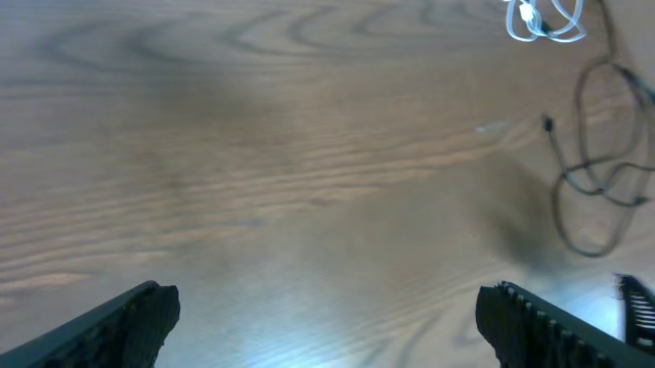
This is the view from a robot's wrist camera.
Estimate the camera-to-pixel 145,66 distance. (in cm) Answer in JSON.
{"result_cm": 39.0}
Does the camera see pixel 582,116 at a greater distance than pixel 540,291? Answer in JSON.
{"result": true}
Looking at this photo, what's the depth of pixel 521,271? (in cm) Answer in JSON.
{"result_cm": 50.3}
